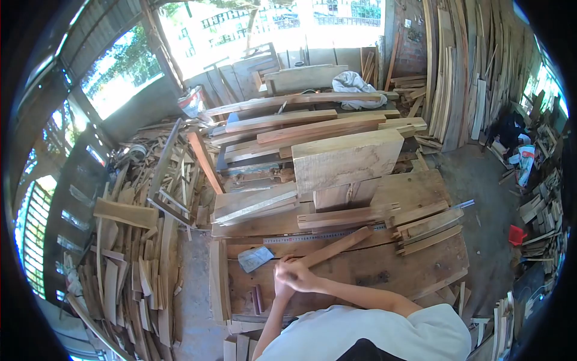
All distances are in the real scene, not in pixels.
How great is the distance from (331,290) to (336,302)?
0.120 m

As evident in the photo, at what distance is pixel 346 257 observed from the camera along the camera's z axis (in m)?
0.559

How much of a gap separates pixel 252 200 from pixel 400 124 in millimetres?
884

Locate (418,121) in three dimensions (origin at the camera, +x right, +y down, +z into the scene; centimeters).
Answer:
(76.7, -35.2, 90.2)

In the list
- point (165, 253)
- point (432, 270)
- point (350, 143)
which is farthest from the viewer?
point (165, 253)

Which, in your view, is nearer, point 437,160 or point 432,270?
point 432,270

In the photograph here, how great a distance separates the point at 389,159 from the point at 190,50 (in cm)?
707.3

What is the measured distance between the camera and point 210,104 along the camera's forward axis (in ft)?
7.584

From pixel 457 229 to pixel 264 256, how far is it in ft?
2.478

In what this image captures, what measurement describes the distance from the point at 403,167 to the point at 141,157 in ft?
11.214

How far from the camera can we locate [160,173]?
1107mm

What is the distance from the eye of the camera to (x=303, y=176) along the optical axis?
0.416 meters

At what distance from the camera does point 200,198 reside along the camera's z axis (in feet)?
5.740

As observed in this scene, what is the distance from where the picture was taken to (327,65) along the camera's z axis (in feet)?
3.292

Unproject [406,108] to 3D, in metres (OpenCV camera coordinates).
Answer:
(1.582, -0.985, 2.099)

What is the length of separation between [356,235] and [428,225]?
266mm

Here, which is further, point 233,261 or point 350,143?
point 233,261

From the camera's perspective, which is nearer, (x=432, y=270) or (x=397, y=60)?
(x=432, y=270)

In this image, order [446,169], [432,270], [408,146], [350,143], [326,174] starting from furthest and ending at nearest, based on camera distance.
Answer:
[446,169] → [408,146] → [432,270] → [326,174] → [350,143]

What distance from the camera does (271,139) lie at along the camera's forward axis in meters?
0.869

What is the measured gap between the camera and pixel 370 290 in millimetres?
382

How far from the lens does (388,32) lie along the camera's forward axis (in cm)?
159.6

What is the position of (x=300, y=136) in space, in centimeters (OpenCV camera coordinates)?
(3.3, -20.6, 88.2)
